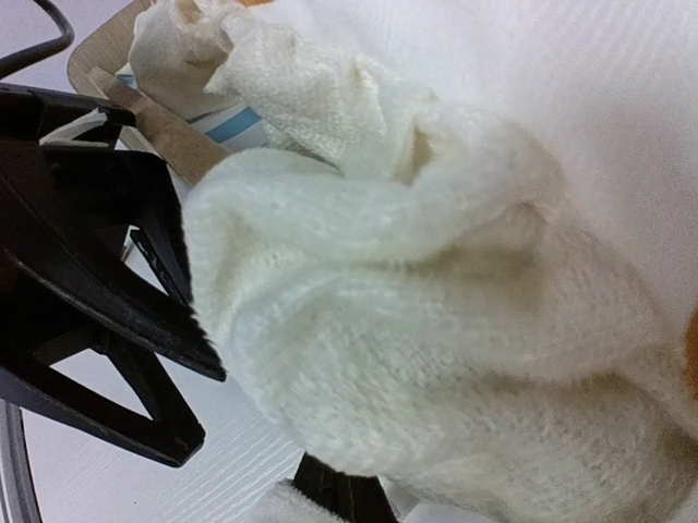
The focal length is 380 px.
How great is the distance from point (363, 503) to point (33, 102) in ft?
0.464

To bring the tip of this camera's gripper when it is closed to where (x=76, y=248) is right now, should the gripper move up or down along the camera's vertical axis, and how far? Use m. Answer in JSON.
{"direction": "up", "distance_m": 0.055}

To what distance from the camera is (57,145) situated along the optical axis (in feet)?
0.268

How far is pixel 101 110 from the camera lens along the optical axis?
10.6 cm

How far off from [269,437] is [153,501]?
8.9 cm

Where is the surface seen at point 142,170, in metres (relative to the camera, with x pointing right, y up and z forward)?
(-0.063, 0.029, 0.105)

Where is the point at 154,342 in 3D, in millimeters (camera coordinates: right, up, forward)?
(-40, -17, 72)

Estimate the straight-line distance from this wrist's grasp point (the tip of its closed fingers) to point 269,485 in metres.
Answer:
0.089

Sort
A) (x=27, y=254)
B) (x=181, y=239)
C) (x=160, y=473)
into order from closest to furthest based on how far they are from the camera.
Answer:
(x=27, y=254)
(x=181, y=239)
(x=160, y=473)

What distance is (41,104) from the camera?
0.280ft

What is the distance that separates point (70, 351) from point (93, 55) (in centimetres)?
30.1

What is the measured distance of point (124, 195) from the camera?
10.2 centimetres

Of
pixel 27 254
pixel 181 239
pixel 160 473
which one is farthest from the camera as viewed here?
pixel 160 473

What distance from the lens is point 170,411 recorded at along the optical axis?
9.9 cm

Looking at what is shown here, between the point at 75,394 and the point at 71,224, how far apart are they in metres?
0.050

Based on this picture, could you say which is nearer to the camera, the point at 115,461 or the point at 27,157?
the point at 27,157

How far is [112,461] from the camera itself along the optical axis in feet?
0.617

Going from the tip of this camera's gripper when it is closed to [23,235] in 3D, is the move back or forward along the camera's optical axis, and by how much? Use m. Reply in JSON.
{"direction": "back", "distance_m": 0.031}

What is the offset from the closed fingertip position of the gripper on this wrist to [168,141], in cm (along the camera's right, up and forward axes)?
(-5.8, 9.3, 2.0)

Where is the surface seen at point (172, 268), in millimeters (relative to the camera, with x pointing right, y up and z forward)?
(-45, -2, 94)

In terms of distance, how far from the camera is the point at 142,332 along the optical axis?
7.1 cm

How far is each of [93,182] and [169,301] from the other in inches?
2.01

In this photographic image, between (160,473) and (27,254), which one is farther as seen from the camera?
(160,473)

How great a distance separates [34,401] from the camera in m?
0.078

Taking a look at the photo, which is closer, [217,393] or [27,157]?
[27,157]

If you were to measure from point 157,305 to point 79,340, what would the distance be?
2.47 inches

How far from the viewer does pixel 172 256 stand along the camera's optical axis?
94mm
